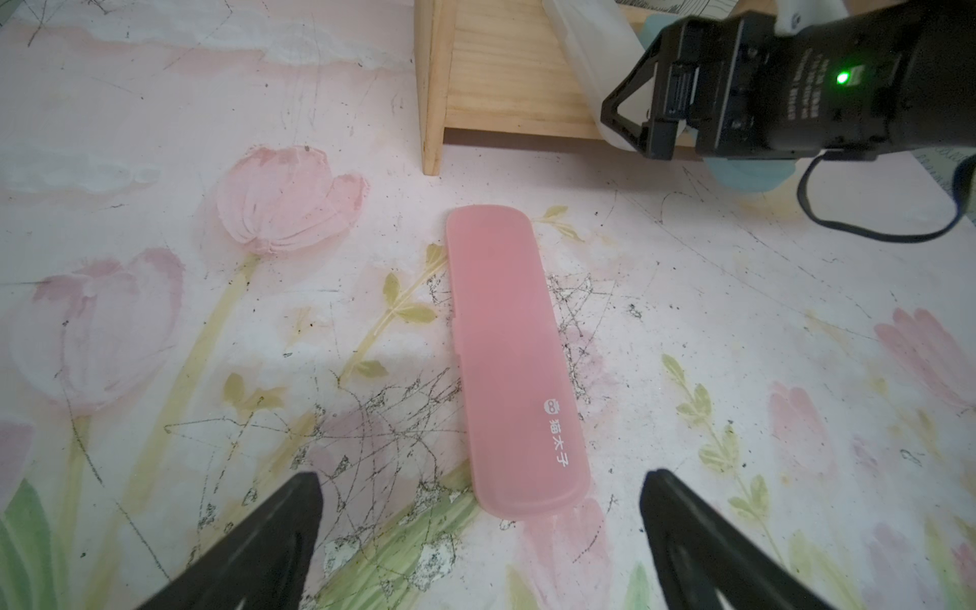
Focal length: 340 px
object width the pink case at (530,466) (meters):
0.08
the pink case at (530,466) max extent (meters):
0.21
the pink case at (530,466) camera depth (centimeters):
21
